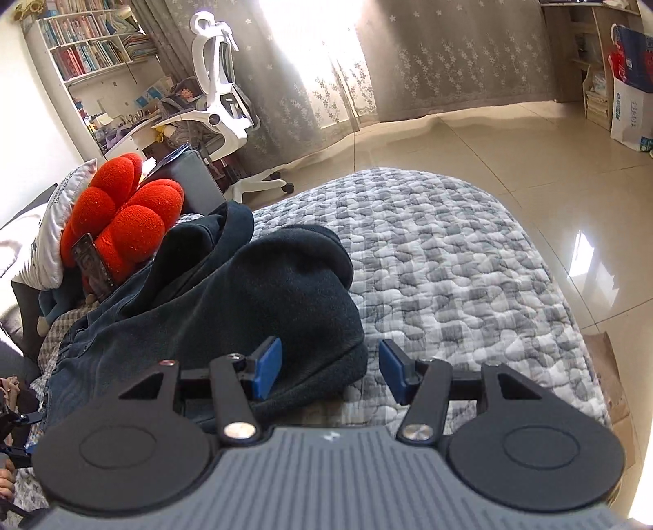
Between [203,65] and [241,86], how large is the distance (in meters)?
0.657

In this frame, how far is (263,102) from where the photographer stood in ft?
5.526

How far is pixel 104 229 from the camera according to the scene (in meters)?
0.574

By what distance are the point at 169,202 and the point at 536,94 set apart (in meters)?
2.206

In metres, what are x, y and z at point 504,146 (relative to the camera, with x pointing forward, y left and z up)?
(1.144, -0.806, 0.574)

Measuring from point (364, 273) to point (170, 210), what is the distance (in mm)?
554

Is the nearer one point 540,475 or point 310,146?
point 540,475

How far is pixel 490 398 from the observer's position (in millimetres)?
63

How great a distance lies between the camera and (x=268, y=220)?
0.467 m

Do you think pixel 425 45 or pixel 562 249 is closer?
pixel 562 249

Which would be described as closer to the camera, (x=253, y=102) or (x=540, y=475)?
(x=540, y=475)

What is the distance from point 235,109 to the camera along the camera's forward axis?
49.49 inches

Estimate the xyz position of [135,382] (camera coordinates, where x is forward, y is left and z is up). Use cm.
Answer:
(7.0, 5.5, -3.2)

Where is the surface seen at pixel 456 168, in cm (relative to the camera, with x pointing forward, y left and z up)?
(114.2, -53.2, 42.6)

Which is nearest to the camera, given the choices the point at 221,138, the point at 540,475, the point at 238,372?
the point at 540,475

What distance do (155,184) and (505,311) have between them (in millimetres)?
789

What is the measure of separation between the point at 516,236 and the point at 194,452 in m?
0.322

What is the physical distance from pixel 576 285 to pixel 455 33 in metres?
1.643

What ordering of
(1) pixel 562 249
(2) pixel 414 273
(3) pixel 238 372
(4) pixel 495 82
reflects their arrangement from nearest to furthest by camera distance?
(3) pixel 238 372 → (2) pixel 414 273 → (1) pixel 562 249 → (4) pixel 495 82

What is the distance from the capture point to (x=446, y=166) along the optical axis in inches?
46.82

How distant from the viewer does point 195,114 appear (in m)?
1.109

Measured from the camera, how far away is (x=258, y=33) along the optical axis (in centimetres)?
137.9

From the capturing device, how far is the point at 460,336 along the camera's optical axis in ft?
0.679
